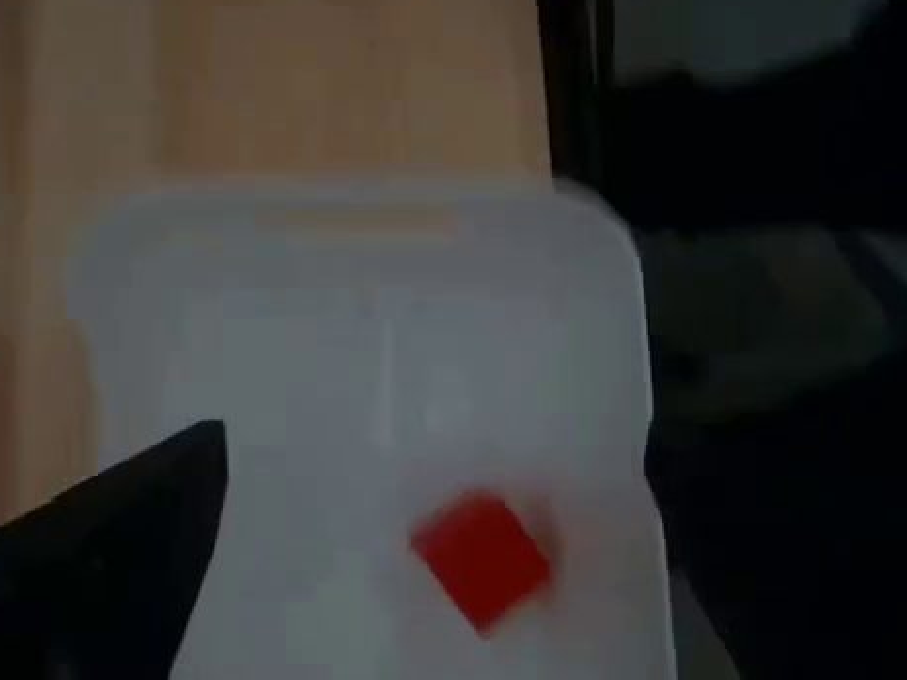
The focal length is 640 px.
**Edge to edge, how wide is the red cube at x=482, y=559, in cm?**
3.5

